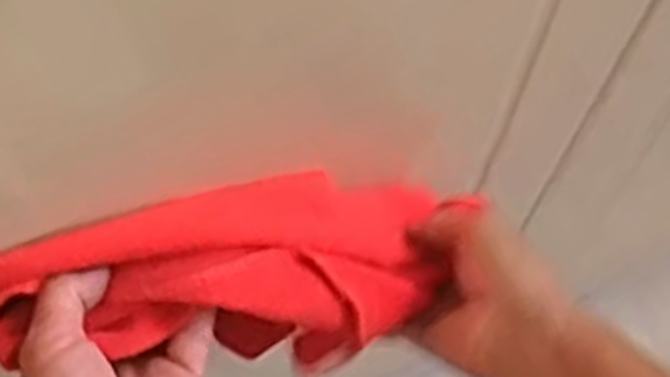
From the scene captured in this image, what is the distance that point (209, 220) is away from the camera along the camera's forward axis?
50.4 centimetres

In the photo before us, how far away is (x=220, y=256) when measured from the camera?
50.5 centimetres

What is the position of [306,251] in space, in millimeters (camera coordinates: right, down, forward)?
(-13, 28, 527)

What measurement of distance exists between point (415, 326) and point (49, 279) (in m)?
0.204

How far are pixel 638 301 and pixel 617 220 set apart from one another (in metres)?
0.108

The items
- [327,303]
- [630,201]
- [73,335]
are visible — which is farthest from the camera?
[630,201]

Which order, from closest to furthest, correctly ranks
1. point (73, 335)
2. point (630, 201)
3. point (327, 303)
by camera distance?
1. point (73, 335)
2. point (327, 303)
3. point (630, 201)

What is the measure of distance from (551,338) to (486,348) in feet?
0.111

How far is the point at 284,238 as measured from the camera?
1.708 feet

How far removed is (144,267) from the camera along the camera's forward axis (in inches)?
19.47

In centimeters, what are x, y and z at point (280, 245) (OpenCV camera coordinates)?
(-2.4, 2.5, 51.8)

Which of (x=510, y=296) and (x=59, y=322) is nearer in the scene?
(x=59, y=322)

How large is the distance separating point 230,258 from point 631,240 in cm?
103.0

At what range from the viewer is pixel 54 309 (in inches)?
18.45

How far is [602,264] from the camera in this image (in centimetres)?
148.2

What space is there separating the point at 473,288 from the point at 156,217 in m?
0.158

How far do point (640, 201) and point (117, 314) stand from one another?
103.9 cm

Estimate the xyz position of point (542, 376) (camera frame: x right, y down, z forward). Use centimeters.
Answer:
(8.8, 8.0, 50.5)

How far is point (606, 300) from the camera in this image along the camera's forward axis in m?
1.422

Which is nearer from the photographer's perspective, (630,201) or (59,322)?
(59,322)

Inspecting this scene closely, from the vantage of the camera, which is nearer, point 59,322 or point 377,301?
point 59,322

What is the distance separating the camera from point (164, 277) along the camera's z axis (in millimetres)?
498

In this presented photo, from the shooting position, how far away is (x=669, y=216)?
143.1cm
